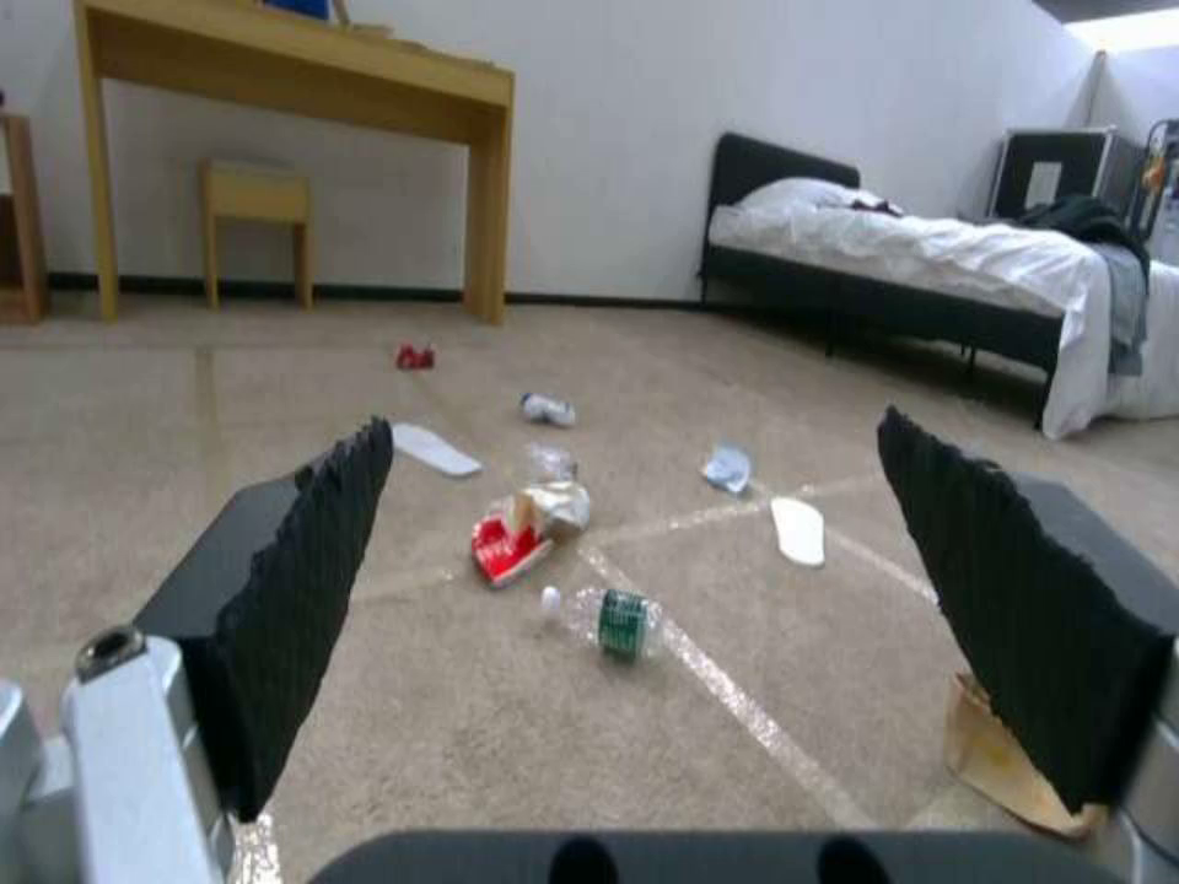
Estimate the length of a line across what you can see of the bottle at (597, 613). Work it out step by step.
True size ≈ 18.3 cm
Edge pixels: (544, 591), (664, 641)
Size in the image = sqrt((664 - 544)^2 + (641 - 591)^2) = 130 px
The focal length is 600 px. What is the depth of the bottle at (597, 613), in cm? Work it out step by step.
Distance from the camera = focal length * true size / size in the image = 600 * 18.3 / 130 = 84.5 cm
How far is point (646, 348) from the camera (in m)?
2.65
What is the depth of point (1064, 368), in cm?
218.1
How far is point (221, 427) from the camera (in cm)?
131.6
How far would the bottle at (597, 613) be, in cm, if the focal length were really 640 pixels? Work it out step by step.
Distance from the camera = focal length * true size / size in the image = 640 * 18.3 / 130 = 90.1 cm
